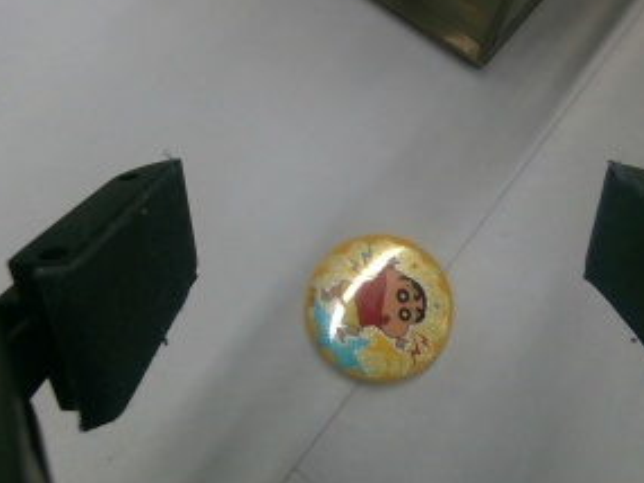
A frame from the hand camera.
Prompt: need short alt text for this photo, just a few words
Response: Cartoon badge between dark gripper jaws

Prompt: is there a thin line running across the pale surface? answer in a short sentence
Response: Yes, a thin line runs diagonally across it.

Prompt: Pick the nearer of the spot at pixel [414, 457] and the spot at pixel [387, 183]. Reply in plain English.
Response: The spot at pixel [414, 457] is nearer.

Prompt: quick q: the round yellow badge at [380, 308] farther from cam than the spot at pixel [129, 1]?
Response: no

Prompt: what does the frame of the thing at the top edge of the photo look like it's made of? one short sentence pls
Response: It looks like brass or some other gold-toned metal.

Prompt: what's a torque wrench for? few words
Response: Tightening bolts to a set torque

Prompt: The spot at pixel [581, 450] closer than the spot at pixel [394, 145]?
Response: yes

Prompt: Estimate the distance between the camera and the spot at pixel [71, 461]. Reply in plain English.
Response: 14.0 centimeters.

